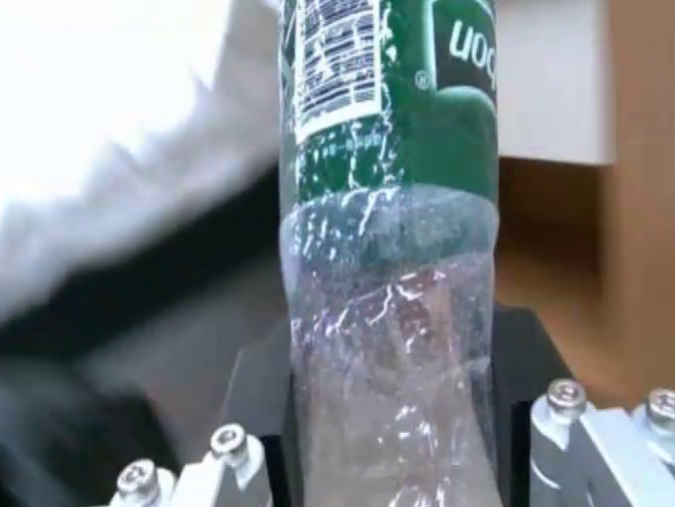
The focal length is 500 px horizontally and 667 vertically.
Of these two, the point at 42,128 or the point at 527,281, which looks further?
the point at 527,281

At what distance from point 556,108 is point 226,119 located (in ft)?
1.33

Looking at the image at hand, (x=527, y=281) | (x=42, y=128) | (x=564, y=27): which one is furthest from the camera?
(x=527, y=281)

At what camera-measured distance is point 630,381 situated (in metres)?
0.57

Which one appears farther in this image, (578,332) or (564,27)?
(578,332)

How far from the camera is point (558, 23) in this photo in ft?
1.44

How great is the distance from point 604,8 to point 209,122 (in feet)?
1.51

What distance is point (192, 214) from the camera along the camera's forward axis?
0.70 meters

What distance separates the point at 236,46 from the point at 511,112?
0.33m

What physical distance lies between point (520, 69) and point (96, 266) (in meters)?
0.54

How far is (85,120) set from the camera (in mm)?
566

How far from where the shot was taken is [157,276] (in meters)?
0.71

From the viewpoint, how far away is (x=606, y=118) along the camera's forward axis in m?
0.47

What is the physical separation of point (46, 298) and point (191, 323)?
0.652ft

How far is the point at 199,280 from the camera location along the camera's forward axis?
0.75m

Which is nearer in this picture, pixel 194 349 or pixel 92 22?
pixel 92 22

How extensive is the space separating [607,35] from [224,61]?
1.401 ft

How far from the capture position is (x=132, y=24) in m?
0.58

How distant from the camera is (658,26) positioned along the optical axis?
487mm

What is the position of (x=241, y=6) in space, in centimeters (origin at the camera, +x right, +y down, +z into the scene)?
(-11.1, -21.6, 57.3)

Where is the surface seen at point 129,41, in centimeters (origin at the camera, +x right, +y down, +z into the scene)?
(-24.2, -18.6, 57.8)

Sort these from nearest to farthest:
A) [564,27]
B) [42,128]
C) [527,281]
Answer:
[564,27] → [42,128] → [527,281]

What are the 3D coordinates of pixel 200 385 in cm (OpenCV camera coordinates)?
(-21.4, 15.5, 78.3)
